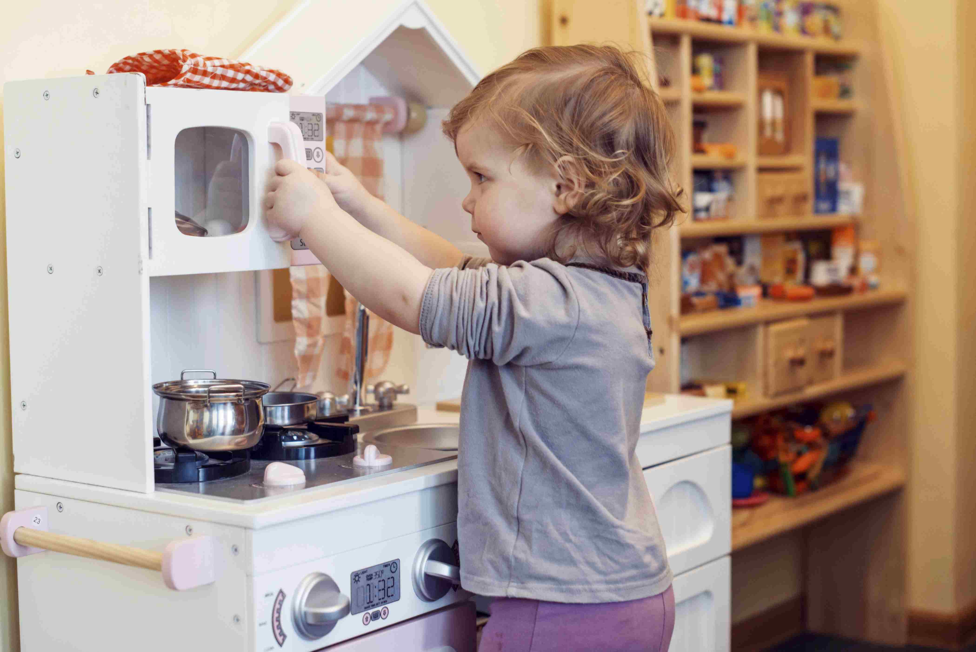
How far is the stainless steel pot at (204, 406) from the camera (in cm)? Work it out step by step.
Edges: (152, 389), (269, 389)
Physical size ≈ 12.6 cm
Size in pixels = 269 − 152 = 117 px
Focal length ≈ 1060 px
Depth = focal length × physical size ÷ size in pixels = 1060 × 12.6 ÷ 117 = 114.2 cm
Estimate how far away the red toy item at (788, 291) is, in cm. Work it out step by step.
Edges: (767, 291), (815, 293)
Physical size ≈ 12.0 cm
Size in pixels = √((815 − 767)² + (293 − 291)²) = 48 px
Depth = focal length × physical size ÷ size in pixels = 1060 × 12.0 ÷ 48 = 265.0 cm
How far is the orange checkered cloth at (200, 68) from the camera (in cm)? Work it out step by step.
Edges: (109, 66), (289, 75)
Physical size ≈ 20.3 cm
Size in pixels = √((289 − 109)² + (75 − 66)²) = 180 px
Depth = focal length × physical size ÷ size in pixels = 1060 × 20.3 ÷ 180 = 119.5 cm
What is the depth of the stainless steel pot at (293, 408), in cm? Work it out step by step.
Edges: (263, 408), (317, 408)
Physical size ≈ 6.8 cm
Size in pixels = 317 − 263 = 54 px
Depth = focal length × physical size ÷ size in pixels = 1060 × 6.8 ÷ 54 = 133.5 cm
